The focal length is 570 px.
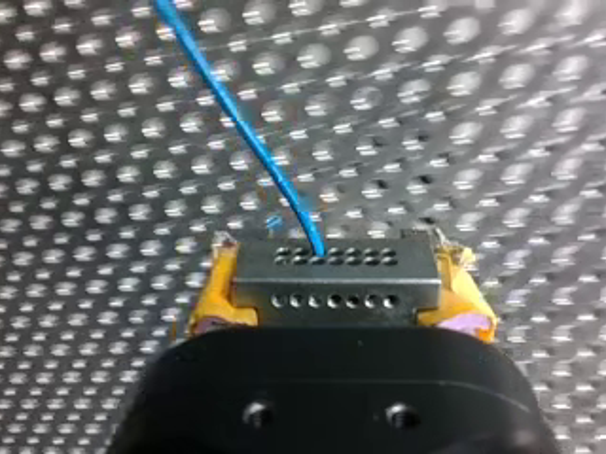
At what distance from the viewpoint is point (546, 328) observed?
0.290 m

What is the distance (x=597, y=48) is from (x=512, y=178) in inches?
2.55

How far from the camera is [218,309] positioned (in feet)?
0.388

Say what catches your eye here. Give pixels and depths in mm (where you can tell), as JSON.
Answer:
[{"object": "perforated table", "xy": [580, 142], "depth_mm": 250}, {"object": "grey connector", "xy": [338, 275], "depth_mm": 118}, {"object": "blue cable", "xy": [231, 110]}]

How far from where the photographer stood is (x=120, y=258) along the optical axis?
0.315 m

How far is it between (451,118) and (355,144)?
0.047m

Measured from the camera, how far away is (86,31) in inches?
10.57

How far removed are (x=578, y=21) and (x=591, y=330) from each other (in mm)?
151

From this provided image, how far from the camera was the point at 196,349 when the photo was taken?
0.288ft

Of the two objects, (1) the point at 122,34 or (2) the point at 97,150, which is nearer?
(1) the point at 122,34

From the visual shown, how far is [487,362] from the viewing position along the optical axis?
0.084m

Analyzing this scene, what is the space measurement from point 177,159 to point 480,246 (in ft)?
0.513

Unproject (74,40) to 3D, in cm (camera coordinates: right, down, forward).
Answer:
(-10.4, -8.5, 27.0)

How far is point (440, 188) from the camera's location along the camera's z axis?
10.83 inches

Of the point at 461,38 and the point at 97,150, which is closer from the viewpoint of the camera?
the point at 461,38

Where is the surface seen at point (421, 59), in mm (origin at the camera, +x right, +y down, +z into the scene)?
(53, -75, 254)

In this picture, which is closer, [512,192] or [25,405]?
[512,192]

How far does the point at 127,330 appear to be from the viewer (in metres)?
0.341
